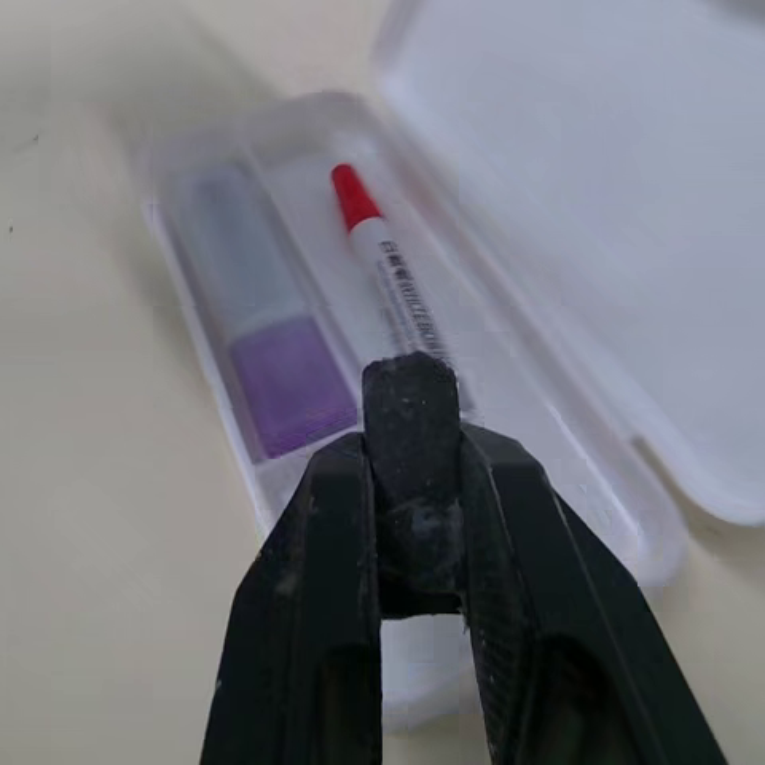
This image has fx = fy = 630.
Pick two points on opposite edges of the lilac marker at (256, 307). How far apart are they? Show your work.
Actual size ~ 2.6 cm
Endpoints: (217, 323), (298, 290)
Size in the image = sqrt((298 - 217)**2 + (323 - 290)**2) = 87 px
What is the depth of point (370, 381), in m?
0.094
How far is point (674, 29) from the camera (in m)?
0.142
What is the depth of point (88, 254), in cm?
21.1
